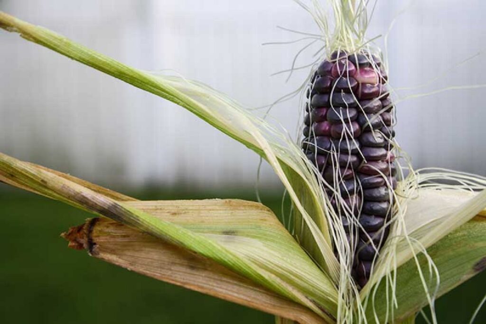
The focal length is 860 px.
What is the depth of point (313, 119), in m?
0.322
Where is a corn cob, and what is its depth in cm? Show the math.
Pixel: (355, 149)
Edges: (341, 50), (366, 281)
Size in the image = sqrt((366 - 341)**2 + (281 - 50)**2) = 232 px
Actual size ~ 8.6 cm
Distance from the camera = focal length * actual size / size in the image = 860 * 8.6 / 232 = 31.9 cm
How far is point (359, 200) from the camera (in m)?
0.319
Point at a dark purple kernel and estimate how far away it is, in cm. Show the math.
Pixel: (375, 167)
Edges: (358, 168), (389, 167)
Size in the image = sqrt((389 - 358)**2 + (168 - 167)**2) = 31 px
Actual size ~ 1.2 cm
Distance from the camera = focal length * actual size / size in the image = 860 * 1.2 / 31 = 33.3 cm
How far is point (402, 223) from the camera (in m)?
0.316
